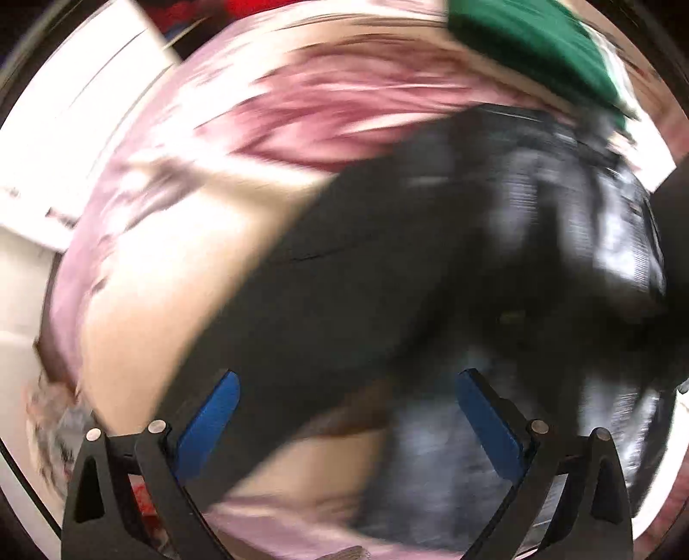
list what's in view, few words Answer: gripper fingers, dark garments, pink and beige bedding, green fabric item, white furniture
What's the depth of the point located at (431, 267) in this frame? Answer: 161 millimeters from the camera.
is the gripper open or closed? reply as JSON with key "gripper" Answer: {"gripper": "open"}
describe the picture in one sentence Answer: A blurry wrist-cam view of a gripper with blue pads over dark clothing, some of it shiny black, spread on a bed with pink and beige patterned bedding.
